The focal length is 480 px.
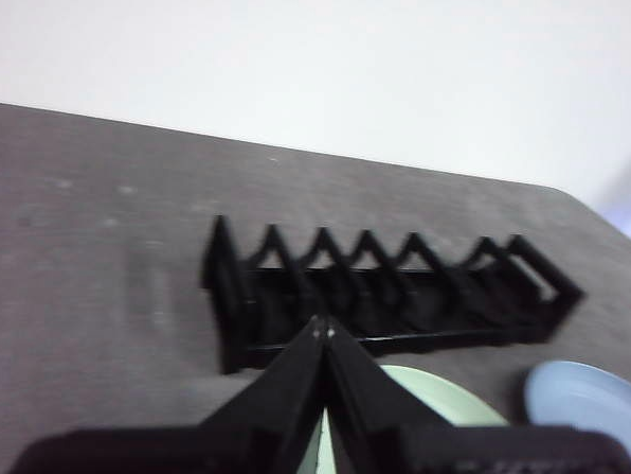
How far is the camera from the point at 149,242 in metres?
0.50

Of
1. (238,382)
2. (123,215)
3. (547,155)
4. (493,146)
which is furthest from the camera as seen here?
(547,155)

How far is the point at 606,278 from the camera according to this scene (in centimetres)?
77.2

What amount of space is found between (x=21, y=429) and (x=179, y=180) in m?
0.37

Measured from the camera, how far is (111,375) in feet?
1.18

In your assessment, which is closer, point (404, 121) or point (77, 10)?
point (77, 10)

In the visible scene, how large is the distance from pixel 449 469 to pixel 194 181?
61.1 centimetres

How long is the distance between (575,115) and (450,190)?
13.50 inches

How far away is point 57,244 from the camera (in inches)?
17.93

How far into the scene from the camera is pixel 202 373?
0.38 metres

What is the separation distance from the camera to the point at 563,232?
0.88m

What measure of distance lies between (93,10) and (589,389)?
29.17 inches

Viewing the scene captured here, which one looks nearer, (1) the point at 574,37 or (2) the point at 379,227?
(2) the point at 379,227

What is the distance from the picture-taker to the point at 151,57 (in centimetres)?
68.1

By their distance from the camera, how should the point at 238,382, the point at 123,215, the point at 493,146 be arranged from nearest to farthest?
the point at 238,382 → the point at 123,215 → the point at 493,146

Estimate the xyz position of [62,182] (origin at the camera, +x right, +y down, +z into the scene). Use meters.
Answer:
(-0.279, -0.060, 0.538)

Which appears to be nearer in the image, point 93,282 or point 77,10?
point 93,282

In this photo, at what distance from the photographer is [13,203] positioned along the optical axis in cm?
48.4

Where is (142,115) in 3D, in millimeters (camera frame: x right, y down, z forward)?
(-258, -182, 726)

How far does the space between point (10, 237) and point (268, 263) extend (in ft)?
0.79

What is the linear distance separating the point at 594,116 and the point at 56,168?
39.54 inches

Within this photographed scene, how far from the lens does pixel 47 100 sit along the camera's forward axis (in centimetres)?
67.1

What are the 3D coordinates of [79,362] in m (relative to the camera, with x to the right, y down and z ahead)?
(-0.173, 0.092, 0.359)
